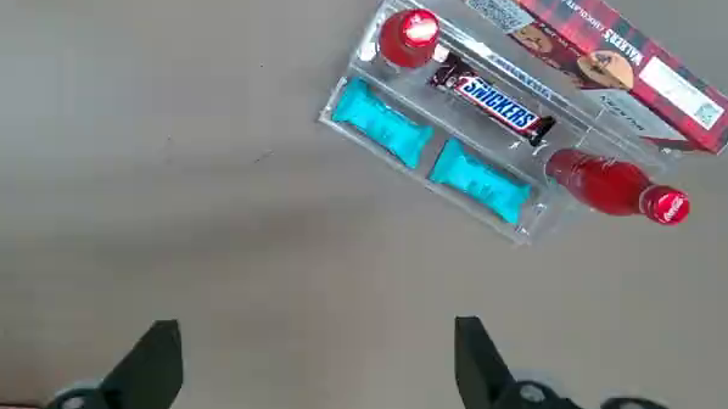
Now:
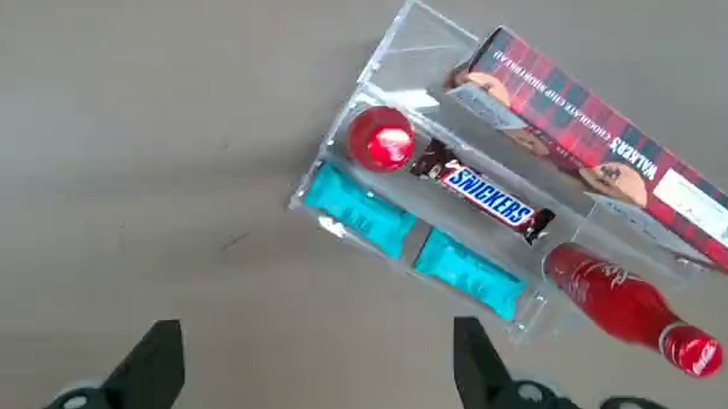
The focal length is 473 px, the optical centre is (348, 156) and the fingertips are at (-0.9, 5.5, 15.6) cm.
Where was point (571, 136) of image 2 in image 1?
[571, 28]
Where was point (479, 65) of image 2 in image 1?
out of view
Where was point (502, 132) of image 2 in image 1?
[511, 35]
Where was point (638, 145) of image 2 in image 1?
[627, 36]
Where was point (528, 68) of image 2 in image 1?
out of view
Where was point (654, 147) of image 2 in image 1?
[641, 38]
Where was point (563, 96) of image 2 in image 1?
out of view
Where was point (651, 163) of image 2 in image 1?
[638, 51]
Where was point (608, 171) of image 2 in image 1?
[601, 58]
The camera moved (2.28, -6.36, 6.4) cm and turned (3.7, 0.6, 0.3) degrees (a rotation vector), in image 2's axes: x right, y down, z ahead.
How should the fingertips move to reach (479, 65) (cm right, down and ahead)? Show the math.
Match in image 1: out of view, so can't triangulate
Depth by eye ≈ 30.3 cm
Right of the camera = (x - centre x) × depth / focal length = (479 - 348) × 30.3 / 473 = 8.4 cm
Down from the camera = (y - centre y) × depth / focal length = (65 - 156) × 30.3 / 473 = -5.8 cm
From the fingertips = (right, down, depth) - fingertips = (8.4, -5.8, 30.3) - (-0.9, 5.5, 15.6) = (9.3, -11.3, 14.7) cm
If I closed now, would that point be between the fingertips? no
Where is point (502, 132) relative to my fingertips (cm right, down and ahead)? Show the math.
Match in image 1: (511, 35)
Lens distortion: small
Without the rotation = (511, 35) rotated by (-3.7, -0.6, -0.3) degrees = (503, 67)
Shift in y = 67 - 132 = -65 px
Pixels from centre = 67 - 156 = -89 px
Depth = (focal length × move down - pixels from centre × move ahead) / shift = (473 × (-6.36) - (-89) × 6.4) / (-65) = (-3008.28 - (-569.6)) / (-65) = -2438.68 / (-65) = 37.5 cm
Right of the camera = (x - centre x) × depth / focal length = (502 - 348) × 37.5 / 473 = 12.2 cm
Down from the camera = (y - centre y) × depth / focal length = (132 - 156) × 37.5 / 473 = -1.9 cm
From the fingertips = (right, down, depth) - fingertips = (12.2, -1.9, 37.5) - (-0.9, 5.5, 15.6) = (13.1, -7.4, 21.9) cm
If I closed now, would that point be between the fingertips? no
